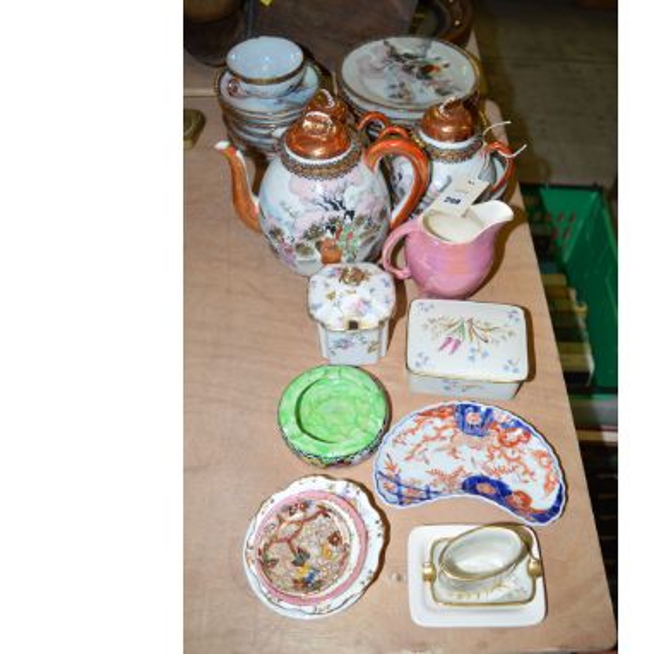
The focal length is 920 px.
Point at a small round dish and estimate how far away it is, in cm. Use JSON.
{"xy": [351, 576], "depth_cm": 83.1}
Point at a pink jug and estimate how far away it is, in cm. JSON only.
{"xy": [449, 249], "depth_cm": 93.7}
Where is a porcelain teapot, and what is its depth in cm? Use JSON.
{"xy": [326, 194], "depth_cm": 92.2}
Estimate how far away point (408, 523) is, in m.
0.886
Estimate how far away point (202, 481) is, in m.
0.903
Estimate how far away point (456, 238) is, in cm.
94.3
